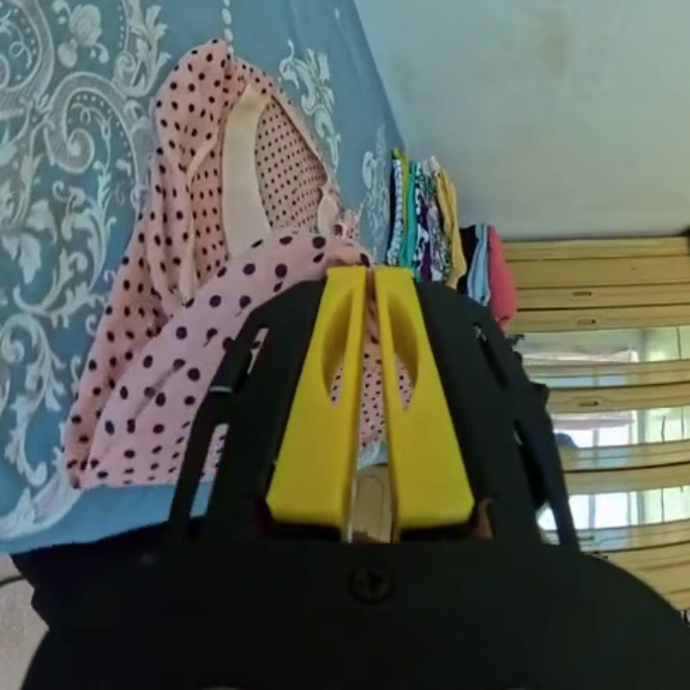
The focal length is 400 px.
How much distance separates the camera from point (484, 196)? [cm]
143.3
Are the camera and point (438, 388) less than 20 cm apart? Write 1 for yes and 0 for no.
1
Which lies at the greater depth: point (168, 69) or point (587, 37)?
point (587, 37)
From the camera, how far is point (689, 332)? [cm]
139.8
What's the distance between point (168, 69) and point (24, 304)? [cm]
23.2
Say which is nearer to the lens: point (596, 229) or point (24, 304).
point (24, 304)
